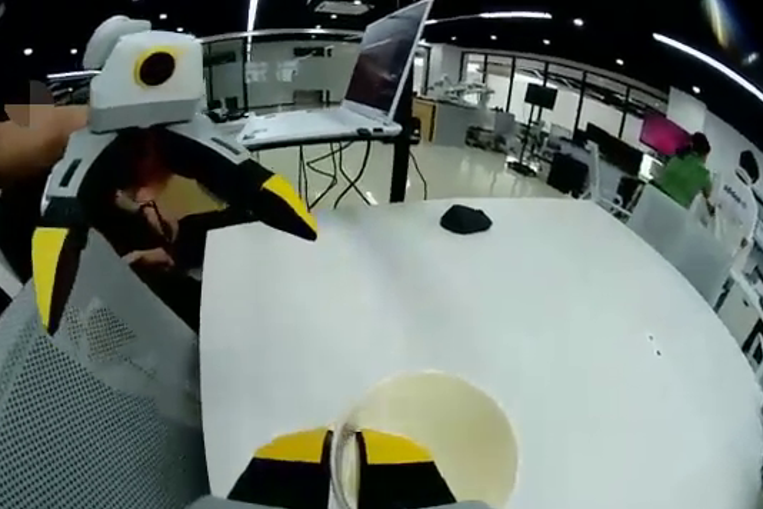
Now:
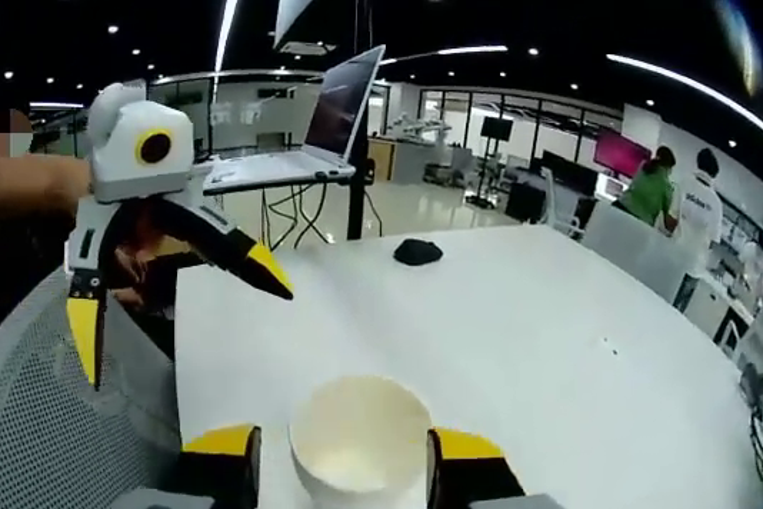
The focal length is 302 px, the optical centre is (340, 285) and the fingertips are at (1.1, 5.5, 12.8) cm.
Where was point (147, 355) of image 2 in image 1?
[166, 325]
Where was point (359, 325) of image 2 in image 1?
[402, 297]
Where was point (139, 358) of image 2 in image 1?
[158, 331]
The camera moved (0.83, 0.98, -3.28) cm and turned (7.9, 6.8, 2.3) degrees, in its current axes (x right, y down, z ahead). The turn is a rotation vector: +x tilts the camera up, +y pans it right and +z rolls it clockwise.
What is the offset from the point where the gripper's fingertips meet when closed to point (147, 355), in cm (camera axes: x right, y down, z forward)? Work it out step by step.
Match in image 1: (166, 325)
Lens distortion: too large to triangulate
Estimated depth ≈ 27.7 cm
Right of the camera ≈ -21.2 cm
Down from the camera ≈ 7.7 cm
Offset = (right, down, depth) − fingertips = (-21.2, 7.7, 27.7) − (1.1, 5.5, 12.8) = (-22.3, 2.2, 14.9) cm
Between the fingers? no
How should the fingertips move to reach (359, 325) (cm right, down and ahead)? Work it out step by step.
Match in image 1: (402, 297)
Lens distortion: small
With the camera's turn undone = (402, 297) rotated by (-7.9, -6.8, -2.3) degrees = (367, 337)
Shift in y = 337 − 325 = 12 px
Pixels from centre = 337 − 285 = 52 px
Depth = (focal length × move down − pixels from centre × move ahead) ÷ shift = (302 × 0.98 − 52 × (-3.28)) ÷ 12 = (295.96 − (-170.56)) ÷ 12 = 466.52 ÷ 12 = 38.9 cm
Right of the camera = (x − centre x) × depth ÷ focal length = (359 − 340) × 38.9 ÷ 302 = 2.4 cm
Down from the camera = (y − centre y) × depth ÷ focal length = (325 − 285) × 38.9 ÷ 302 = 5.2 cm
Offset = (right, down, depth) − fingertips = (2.4, 5.2, 38.9) − (1.1, 5.5, 12.8) = (1.3, -0.3, 26.1) cm
Between the fingers? no
